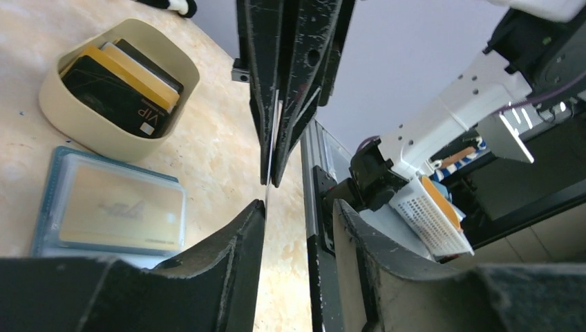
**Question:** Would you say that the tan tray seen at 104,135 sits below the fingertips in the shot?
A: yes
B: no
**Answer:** B

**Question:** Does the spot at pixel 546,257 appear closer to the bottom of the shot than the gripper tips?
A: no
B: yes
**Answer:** B

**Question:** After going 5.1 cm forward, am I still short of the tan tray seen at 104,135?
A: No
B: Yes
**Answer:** B

